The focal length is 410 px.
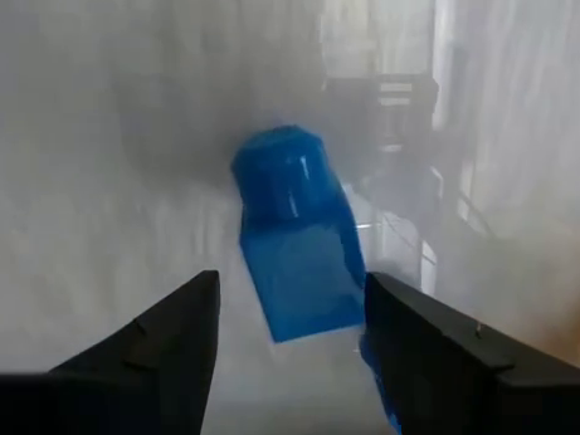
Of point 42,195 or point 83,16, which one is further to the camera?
point 42,195

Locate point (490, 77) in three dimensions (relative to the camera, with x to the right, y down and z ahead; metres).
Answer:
(0.059, -0.042, 0.126)

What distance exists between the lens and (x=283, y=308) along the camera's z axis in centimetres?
12.8

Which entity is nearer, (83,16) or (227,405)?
(83,16)

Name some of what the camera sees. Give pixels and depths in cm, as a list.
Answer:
- blue block (291, 249): 11.8 cm

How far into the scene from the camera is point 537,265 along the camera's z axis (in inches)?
6.20

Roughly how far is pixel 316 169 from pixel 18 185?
0.335ft

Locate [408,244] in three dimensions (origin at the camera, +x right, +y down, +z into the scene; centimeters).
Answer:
(4.2, 1.0, 15.1)

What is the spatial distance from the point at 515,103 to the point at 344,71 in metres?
0.054

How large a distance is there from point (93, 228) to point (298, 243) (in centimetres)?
7.6

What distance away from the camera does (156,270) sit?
0.150 m

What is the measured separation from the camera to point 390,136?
0.132 meters

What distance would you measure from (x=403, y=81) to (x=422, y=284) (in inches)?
3.01

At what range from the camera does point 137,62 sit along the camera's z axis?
11.8 centimetres

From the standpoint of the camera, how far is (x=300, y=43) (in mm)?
118

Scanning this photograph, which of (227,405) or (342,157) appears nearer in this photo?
(342,157)

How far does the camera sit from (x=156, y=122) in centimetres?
12.6

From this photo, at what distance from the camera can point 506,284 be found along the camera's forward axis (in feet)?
0.528
